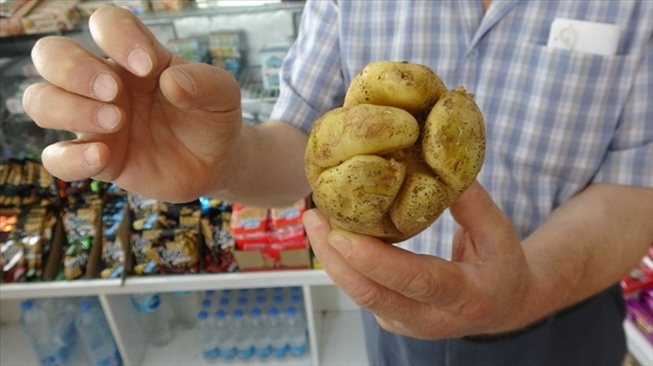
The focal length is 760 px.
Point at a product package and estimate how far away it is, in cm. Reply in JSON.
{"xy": [81, 229], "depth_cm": 123.8}
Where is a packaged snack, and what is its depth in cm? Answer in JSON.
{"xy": [115, 235], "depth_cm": 121.4}
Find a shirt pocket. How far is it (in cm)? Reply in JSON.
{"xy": [557, 113], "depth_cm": 81.6}
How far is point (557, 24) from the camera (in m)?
0.805
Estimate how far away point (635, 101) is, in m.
0.803
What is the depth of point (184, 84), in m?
0.656
